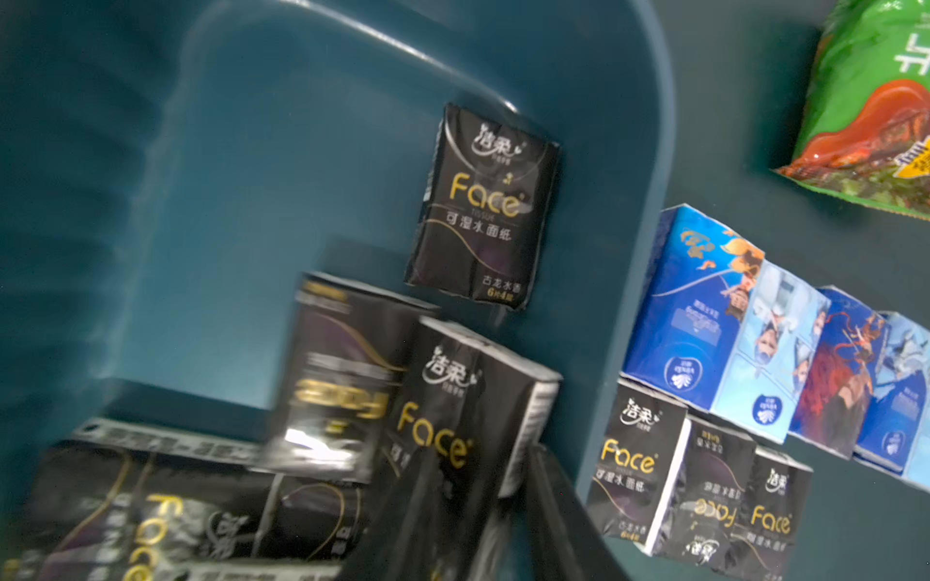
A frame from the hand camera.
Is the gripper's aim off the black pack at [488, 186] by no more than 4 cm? no
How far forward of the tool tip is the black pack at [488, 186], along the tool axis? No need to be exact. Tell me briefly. Roughly 7 cm.
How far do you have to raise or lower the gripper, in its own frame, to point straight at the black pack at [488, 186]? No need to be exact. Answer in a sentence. Shift 6 cm up.
